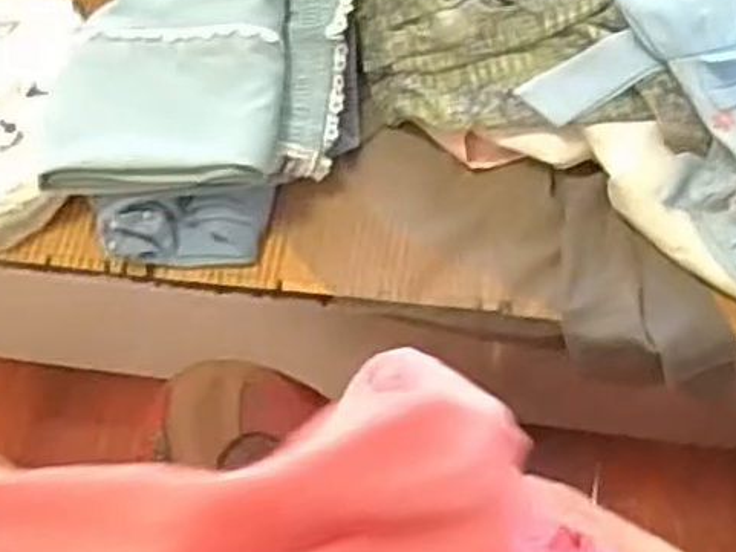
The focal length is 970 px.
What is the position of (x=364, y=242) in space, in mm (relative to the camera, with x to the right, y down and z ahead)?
(0, -26, 726)

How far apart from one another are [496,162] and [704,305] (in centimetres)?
18.5

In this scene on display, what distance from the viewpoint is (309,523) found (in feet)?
0.328

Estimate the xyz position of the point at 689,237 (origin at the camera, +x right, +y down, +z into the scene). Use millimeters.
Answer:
(225, -26, 660)

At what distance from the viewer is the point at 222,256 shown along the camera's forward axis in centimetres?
73.7

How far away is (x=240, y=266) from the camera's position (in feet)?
2.422

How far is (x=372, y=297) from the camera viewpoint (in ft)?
2.343

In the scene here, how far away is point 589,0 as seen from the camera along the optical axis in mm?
648

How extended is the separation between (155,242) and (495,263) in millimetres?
245

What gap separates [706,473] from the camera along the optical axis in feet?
3.244

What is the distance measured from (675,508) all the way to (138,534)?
98.2 cm

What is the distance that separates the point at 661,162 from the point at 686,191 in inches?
1.20

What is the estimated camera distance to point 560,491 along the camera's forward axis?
0.494 meters

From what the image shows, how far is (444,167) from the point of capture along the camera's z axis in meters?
0.729

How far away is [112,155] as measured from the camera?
0.698 m

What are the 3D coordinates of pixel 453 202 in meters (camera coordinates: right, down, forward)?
(0.064, -0.055, 0.719)

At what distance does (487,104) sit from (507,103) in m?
0.015
